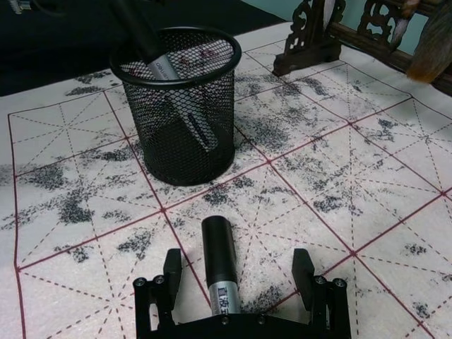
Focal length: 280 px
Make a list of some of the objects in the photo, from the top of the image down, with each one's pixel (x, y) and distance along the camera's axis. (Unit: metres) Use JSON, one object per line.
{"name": "dark wooden brush rack", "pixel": [306, 45], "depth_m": 0.347}
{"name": "black marker pen", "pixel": [149, 46], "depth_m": 0.197}
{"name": "black mesh pen holder", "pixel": [184, 126], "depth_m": 0.191}
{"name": "black marker pen", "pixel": [219, 254], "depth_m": 0.174}

